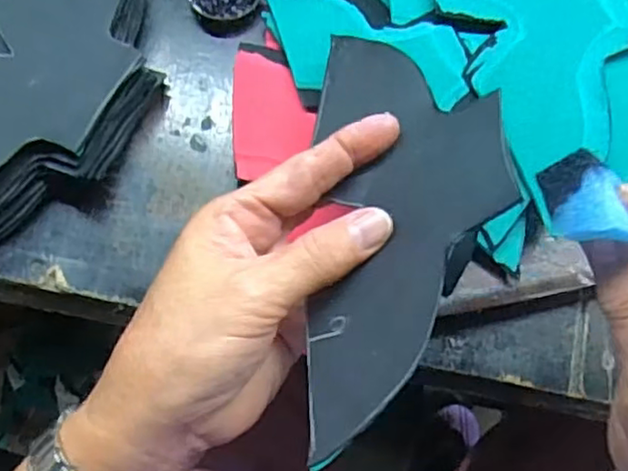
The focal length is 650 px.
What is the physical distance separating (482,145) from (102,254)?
0.653 feet

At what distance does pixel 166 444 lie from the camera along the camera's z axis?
0.754 feet

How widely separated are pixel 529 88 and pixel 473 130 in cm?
9.0

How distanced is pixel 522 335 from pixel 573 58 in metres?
0.139

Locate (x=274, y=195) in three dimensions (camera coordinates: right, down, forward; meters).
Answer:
(-0.015, -0.016, 0.255)

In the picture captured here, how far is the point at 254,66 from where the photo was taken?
35.9 cm

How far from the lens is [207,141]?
0.357 metres

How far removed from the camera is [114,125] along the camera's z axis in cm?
33.3

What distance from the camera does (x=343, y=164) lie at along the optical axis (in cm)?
26.5

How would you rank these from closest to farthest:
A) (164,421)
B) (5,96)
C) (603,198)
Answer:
1. (603,198)
2. (164,421)
3. (5,96)

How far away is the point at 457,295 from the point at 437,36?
131mm

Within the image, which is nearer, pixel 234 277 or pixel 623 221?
pixel 623 221

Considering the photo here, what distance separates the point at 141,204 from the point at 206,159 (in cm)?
4.3

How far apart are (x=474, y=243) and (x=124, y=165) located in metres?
0.187

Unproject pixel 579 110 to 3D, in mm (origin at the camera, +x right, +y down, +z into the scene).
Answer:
(126, -60, 319)

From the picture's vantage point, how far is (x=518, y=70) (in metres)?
0.322

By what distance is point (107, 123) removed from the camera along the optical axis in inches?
12.87

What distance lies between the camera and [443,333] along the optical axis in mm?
339

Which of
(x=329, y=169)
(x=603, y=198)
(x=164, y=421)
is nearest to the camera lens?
(x=603, y=198)

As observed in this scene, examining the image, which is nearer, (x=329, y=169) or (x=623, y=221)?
(x=623, y=221)

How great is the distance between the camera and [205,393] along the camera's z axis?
8.75 inches

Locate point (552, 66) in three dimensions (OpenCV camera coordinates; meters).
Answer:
(0.115, -0.082, 0.322)

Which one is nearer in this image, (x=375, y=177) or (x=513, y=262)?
(x=375, y=177)
